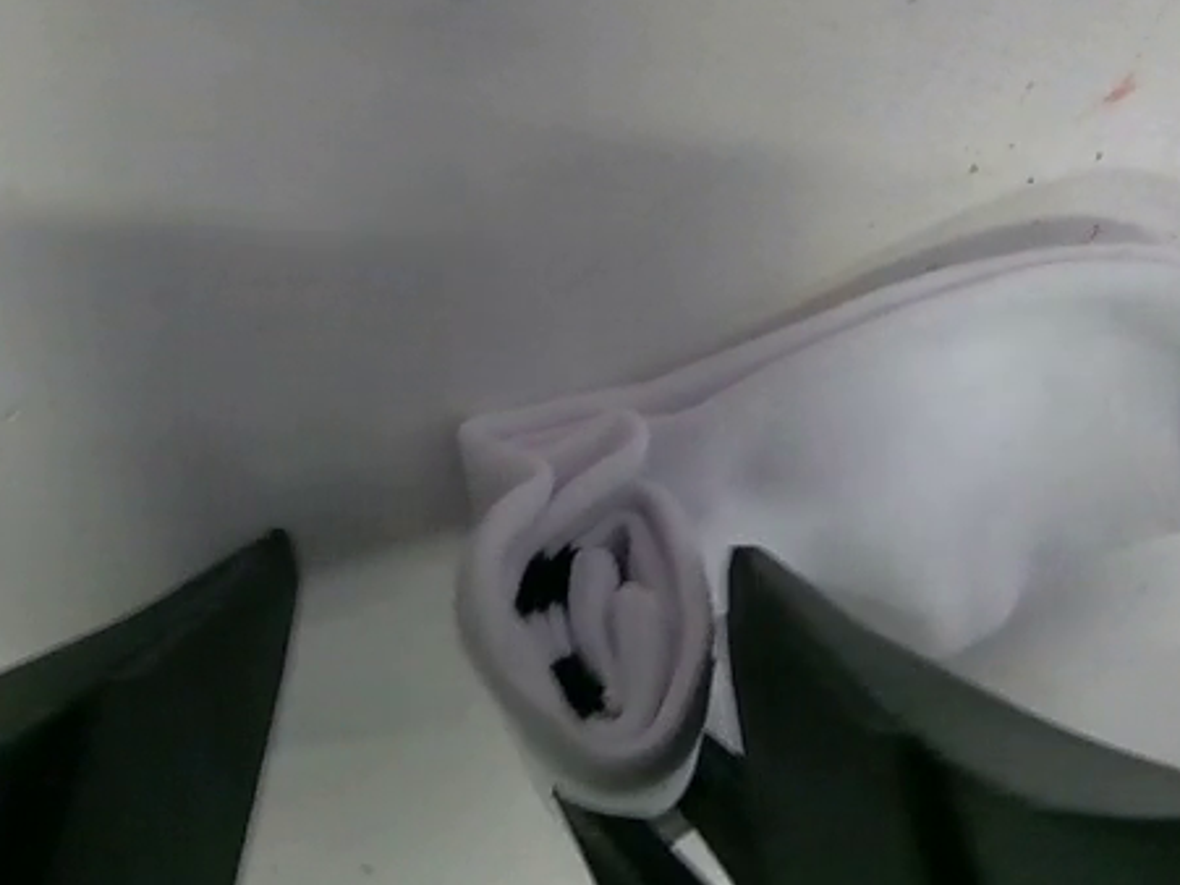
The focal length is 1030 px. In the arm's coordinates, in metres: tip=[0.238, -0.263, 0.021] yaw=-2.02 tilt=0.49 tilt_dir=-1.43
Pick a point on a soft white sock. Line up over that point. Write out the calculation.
Soft white sock: at (953, 435)
Where the gripper would land: (505, 563)
Offset right in the image ≈ 0.091 m
Offset up in the image ≈ -0.007 m, ignoring height (the point only appears above the landing spot because of the viewpoint)
Image right, in the arm's axes = (cos(yaw), sin(yaw)) = (cos(-2.02), sin(-2.02)) = (-0.434, -0.901)
Image up, in the arm's axes = (-sin(yaw), cos(yaw)) = (0.901, -0.434)
Move = offset right × image right + offset up × image up = 0.091 × (-0.434, -0.901) + (-0.007) × (0.901, -0.434) = (-0.046, -0.079) m
Goal = tip + move = (0.238, -0.263) + (-0.046, -0.079) = (0.192, -0.342) m
Length of the move = √((-0.046)² + (-0.079)²) = 0.091 m
Lined up to begin with (within 0.02 m)? 0.091 ≥ 0.02, so no
